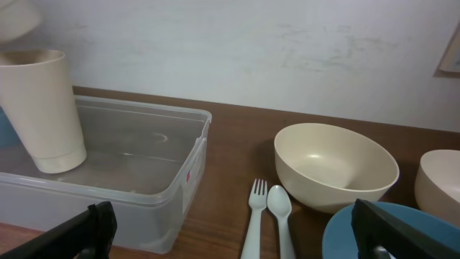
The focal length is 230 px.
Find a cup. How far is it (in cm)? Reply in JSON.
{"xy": [43, 108], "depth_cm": 30.9}
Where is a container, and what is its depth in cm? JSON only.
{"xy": [195, 154], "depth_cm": 27.0}
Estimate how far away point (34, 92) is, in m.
0.294
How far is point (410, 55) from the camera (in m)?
0.503
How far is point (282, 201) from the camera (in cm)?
31.9
